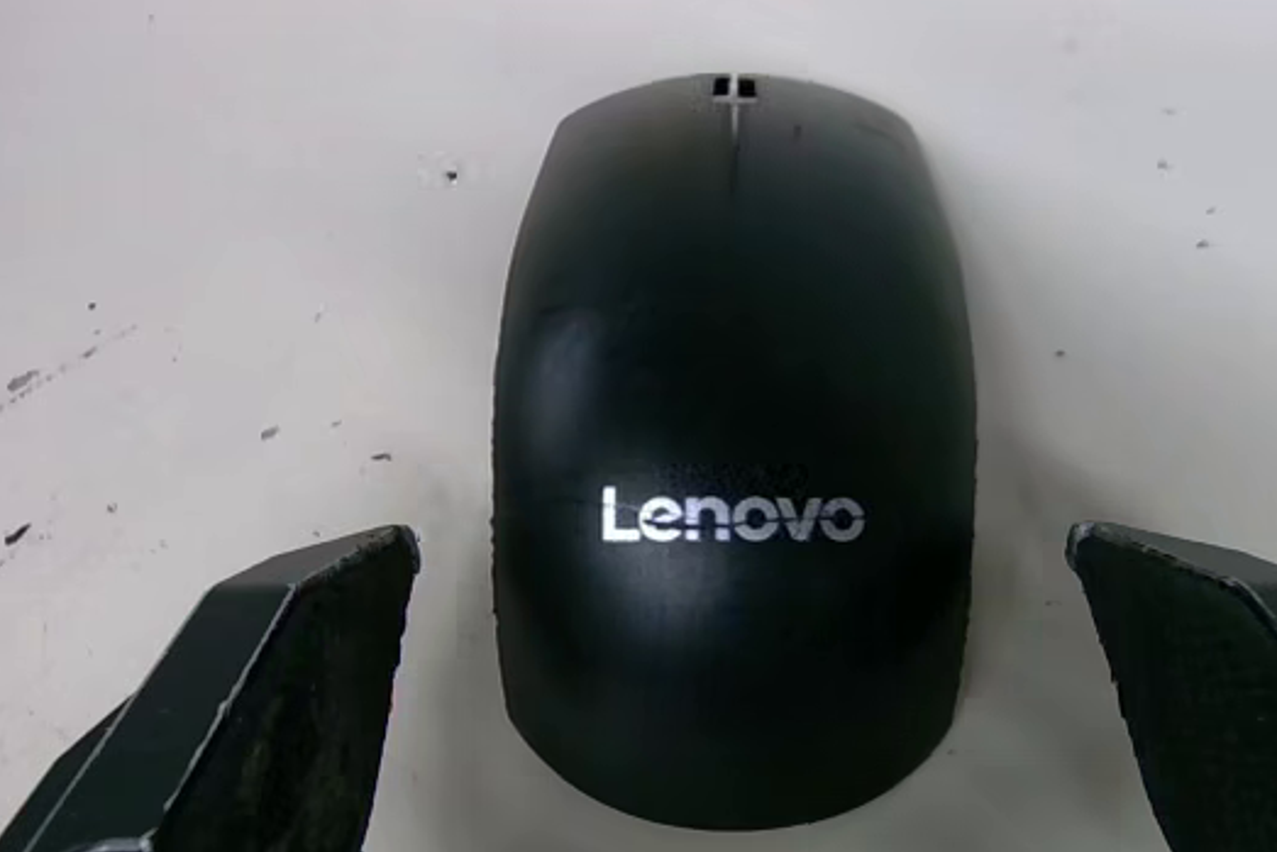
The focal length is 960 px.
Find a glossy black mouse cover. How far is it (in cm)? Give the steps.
Position in the image: (736, 416)
Edges: (494, 451), (973, 451)
Size in the image = 973 - 494 = 479 px
Real size ~ 5.2 cm
Distance = focal length * real size / size in the image = 960 * 5.2 / 479 = 10.4 cm
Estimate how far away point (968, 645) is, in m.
0.108
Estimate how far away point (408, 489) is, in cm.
12.3
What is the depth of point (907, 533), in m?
0.096
